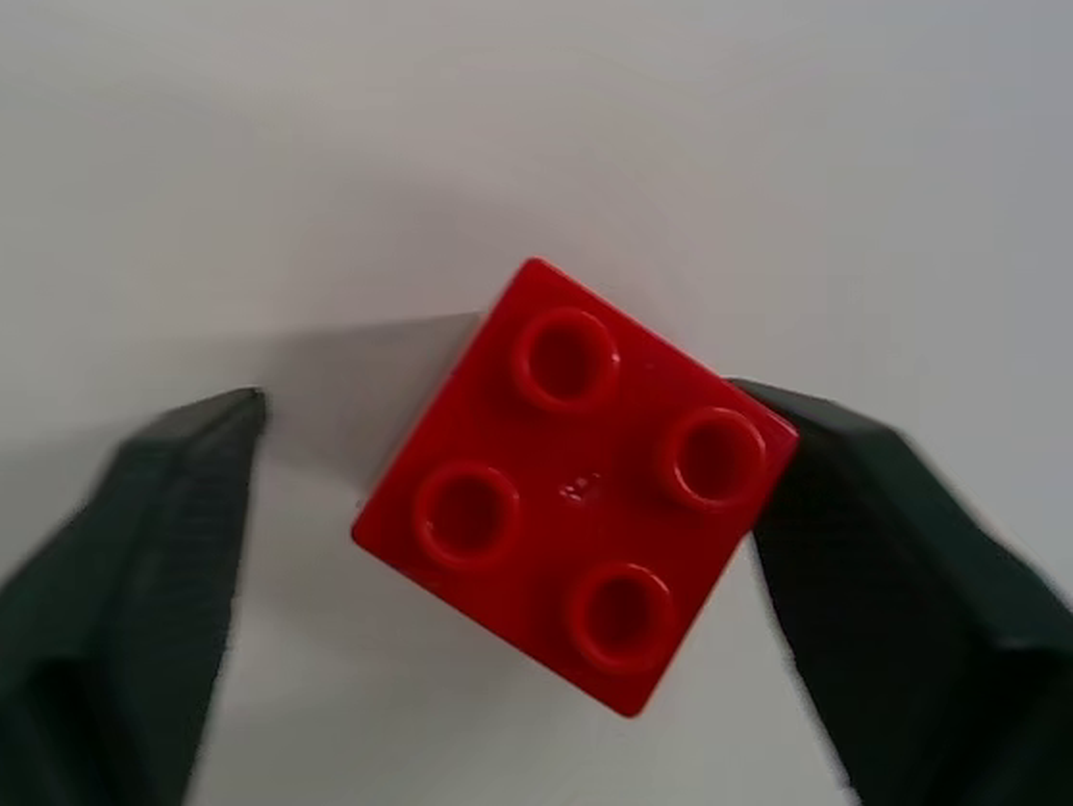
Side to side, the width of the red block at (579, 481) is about 38 mm.
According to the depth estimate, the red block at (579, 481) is 84 mm from the camera.
